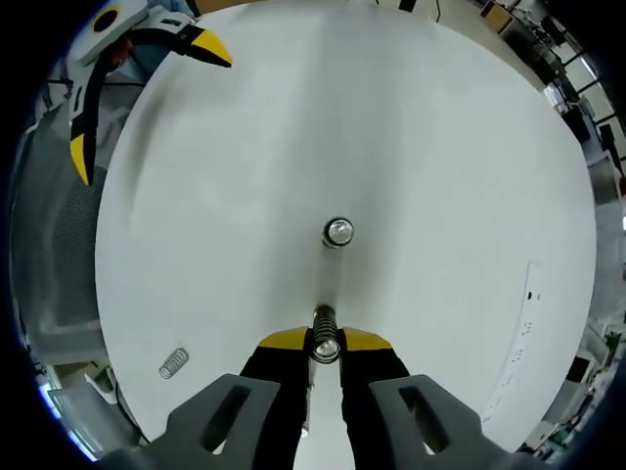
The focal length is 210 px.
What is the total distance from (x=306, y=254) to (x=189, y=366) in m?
0.170

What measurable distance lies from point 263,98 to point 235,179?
88 mm

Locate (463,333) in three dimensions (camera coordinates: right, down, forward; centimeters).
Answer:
(14.1, 9.4, 15.5)

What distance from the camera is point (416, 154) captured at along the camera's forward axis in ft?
0.529

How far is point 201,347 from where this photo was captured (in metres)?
0.149

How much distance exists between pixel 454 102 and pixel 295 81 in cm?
18.2

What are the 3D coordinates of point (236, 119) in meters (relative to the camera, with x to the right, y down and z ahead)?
(-0.080, -0.111, 0.159)

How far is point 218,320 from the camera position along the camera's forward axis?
0.151 m

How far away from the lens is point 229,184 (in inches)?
6.15

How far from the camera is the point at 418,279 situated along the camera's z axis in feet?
0.512

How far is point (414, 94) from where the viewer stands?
6.50 inches

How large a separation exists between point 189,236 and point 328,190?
0.125 metres

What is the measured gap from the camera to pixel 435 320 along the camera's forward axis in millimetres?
155

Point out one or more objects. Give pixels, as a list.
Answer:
- spring (324, 320)

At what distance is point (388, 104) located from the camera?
16.3cm
